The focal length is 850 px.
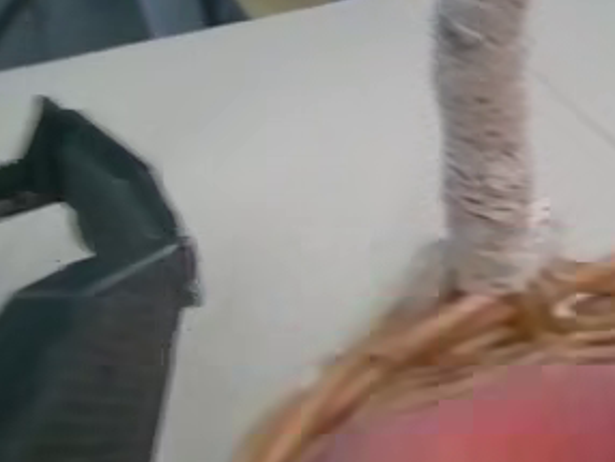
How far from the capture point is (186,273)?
0.103 metres

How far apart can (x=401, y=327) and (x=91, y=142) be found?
0.088 meters

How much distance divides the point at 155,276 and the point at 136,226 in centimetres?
11.1

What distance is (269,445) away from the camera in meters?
0.165

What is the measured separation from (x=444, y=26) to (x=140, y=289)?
9.2cm

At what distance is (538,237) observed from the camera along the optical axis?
0.607ft

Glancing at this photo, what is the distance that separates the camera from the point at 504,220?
180 mm

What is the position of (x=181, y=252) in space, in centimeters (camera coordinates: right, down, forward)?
(-1.4, 0.2, 10.1)

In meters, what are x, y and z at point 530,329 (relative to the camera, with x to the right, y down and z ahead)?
(0.051, 0.023, 0.192)

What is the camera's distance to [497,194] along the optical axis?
17.6cm

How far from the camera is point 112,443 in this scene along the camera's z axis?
0.081 meters

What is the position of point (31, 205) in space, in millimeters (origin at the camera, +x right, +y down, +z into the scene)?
(-66, -7, 219)

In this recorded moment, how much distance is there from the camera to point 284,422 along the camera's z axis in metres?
0.168

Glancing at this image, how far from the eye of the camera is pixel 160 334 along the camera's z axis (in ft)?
0.310

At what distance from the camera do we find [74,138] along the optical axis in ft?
0.699
